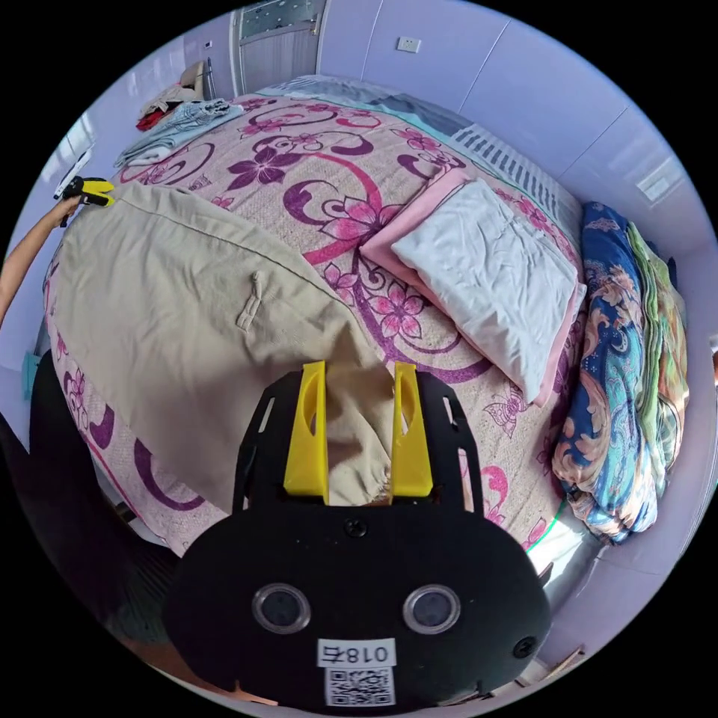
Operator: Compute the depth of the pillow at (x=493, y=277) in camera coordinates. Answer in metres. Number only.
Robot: 0.247
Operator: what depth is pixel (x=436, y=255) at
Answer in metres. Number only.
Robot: 0.217
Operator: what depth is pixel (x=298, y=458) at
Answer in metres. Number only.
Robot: 0.068
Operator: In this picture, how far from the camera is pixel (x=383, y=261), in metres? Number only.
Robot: 0.232
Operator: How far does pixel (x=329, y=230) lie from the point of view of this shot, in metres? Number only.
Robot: 0.248
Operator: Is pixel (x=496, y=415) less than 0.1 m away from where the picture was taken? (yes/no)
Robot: no
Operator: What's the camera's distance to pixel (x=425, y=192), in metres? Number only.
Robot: 0.265
